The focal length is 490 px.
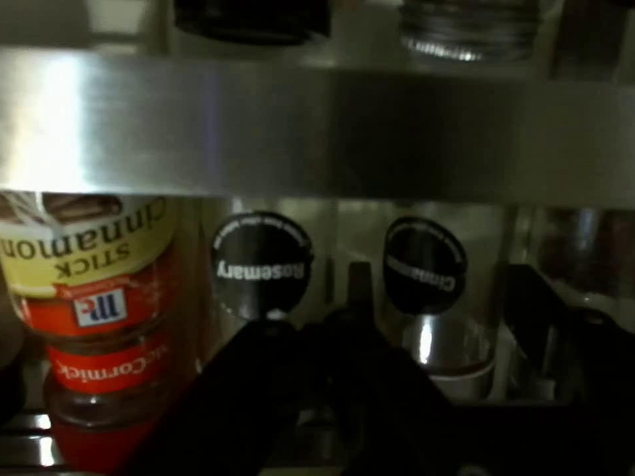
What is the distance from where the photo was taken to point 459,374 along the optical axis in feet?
0.485

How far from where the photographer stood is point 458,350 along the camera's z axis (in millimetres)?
145

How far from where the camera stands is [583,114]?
0.092 meters

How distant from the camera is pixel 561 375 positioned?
12.2cm

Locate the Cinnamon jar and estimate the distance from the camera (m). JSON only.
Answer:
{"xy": [444, 298], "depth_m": 0.139}

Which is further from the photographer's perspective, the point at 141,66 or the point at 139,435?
the point at 139,435

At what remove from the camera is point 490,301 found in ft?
0.478

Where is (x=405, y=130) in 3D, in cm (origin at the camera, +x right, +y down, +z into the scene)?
(1.7, -2.1, 9.2)

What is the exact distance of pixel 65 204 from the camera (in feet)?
0.370

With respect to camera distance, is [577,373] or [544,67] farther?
[544,67]

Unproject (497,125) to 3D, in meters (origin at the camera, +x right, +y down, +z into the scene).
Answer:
(0.035, -0.022, 0.092)

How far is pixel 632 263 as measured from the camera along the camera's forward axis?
14.6 centimetres

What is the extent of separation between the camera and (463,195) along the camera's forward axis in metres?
0.096

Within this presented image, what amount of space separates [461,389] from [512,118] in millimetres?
91

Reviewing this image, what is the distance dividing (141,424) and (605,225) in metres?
0.155

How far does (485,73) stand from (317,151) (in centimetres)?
7.3

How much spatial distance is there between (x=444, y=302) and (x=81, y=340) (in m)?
0.100

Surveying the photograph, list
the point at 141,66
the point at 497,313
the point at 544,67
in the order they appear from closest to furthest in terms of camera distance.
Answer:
the point at 141,66
the point at 497,313
the point at 544,67
